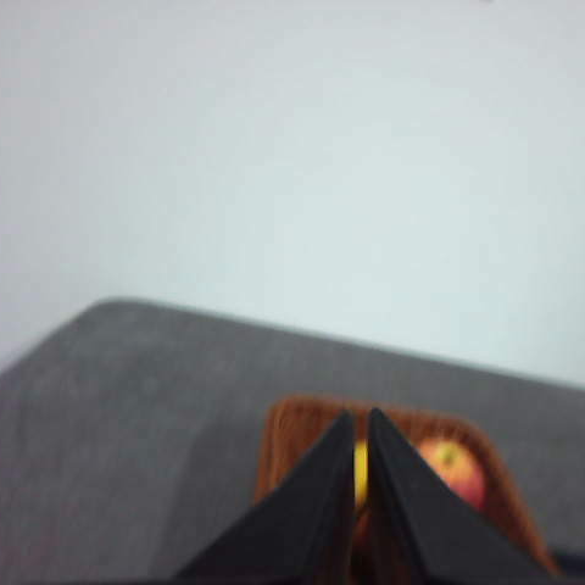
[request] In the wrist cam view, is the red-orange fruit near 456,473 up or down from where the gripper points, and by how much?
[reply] 192 millimetres down
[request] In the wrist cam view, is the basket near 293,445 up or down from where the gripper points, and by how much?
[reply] 204 millimetres down
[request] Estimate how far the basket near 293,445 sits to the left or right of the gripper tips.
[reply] 57 millimetres to the left
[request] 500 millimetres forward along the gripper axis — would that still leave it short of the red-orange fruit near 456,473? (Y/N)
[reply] N
